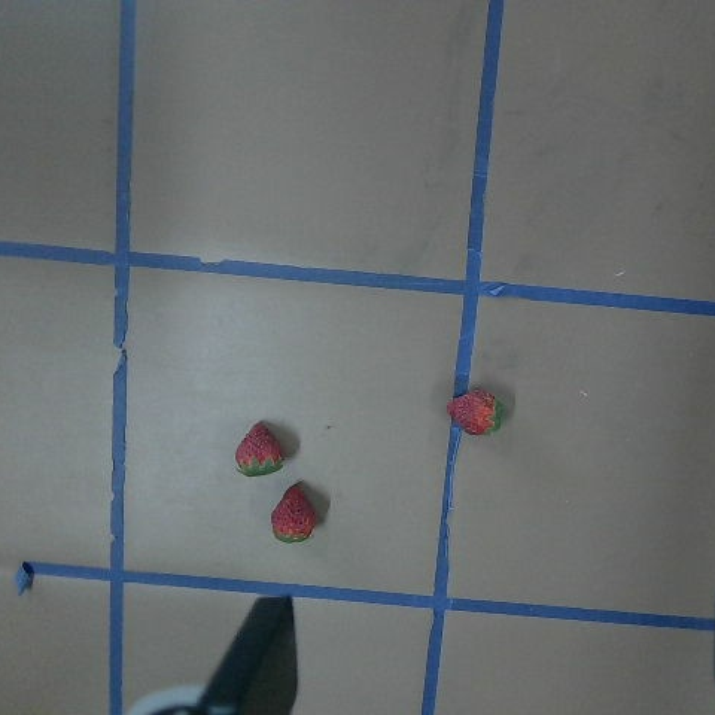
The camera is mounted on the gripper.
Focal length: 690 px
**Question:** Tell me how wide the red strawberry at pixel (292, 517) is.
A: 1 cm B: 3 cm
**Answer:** B: 3 cm

